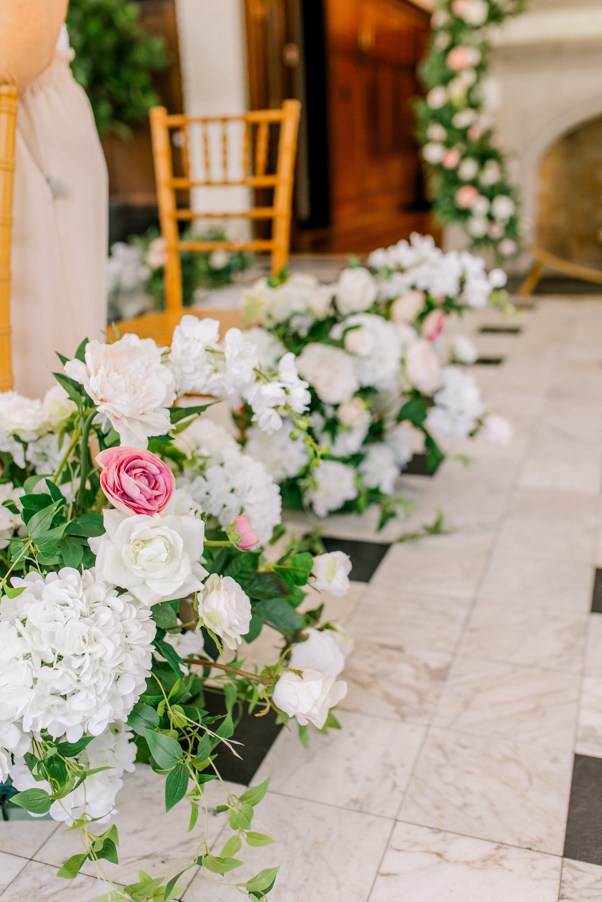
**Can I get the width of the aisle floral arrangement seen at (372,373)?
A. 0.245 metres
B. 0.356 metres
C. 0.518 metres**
C. 0.518 metres

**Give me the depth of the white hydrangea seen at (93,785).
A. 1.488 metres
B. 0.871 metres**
A. 1.488 metres

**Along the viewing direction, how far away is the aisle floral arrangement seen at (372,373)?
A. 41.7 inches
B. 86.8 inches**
B. 86.8 inches

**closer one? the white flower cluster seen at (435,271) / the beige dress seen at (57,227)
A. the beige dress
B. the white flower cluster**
A. the beige dress

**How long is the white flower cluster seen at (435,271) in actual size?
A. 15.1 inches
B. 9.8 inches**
B. 9.8 inches

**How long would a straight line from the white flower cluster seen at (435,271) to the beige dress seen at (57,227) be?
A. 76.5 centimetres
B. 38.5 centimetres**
A. 76.5 centimetres

